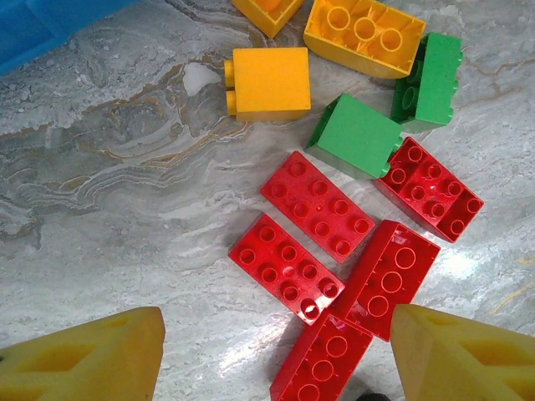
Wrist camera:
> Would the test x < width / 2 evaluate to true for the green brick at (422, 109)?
no
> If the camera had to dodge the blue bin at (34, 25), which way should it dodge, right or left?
right
